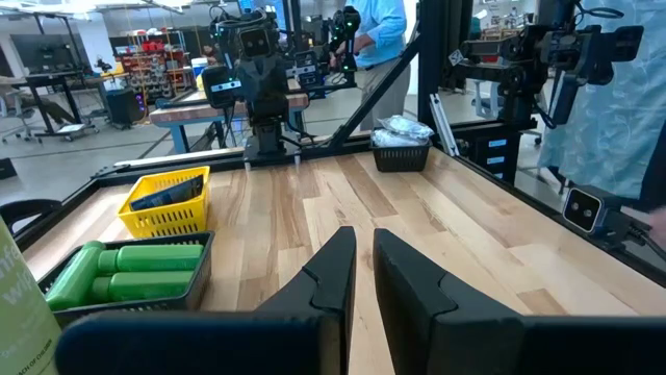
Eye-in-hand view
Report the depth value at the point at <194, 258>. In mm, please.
339
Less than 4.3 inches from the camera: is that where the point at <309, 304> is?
Yes.
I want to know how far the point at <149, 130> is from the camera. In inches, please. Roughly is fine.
188
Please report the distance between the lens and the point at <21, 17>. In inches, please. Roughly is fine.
155
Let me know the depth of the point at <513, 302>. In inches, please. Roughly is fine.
12
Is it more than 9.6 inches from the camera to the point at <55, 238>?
Yes.
